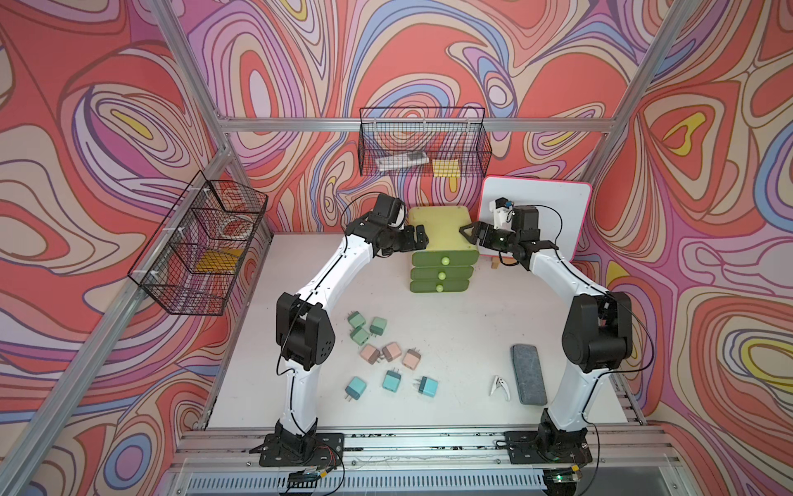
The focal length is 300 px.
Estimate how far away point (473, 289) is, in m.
1.05
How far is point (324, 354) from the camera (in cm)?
56.3
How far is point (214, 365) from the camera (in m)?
0.93
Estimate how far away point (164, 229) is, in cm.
71.0
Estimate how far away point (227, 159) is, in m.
0.95
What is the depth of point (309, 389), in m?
0.60
